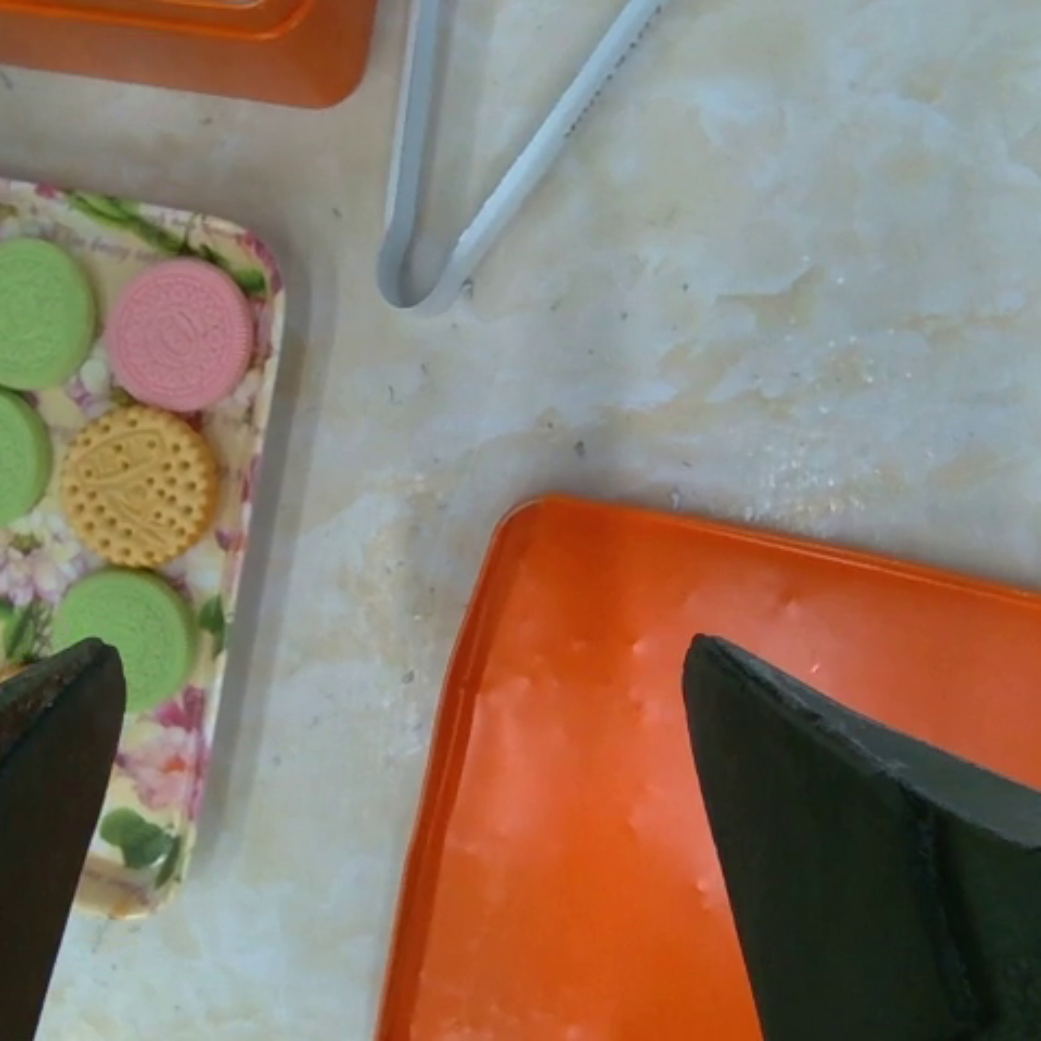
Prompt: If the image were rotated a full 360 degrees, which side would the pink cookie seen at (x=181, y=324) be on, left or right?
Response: Left

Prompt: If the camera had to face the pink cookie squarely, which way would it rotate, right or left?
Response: Left

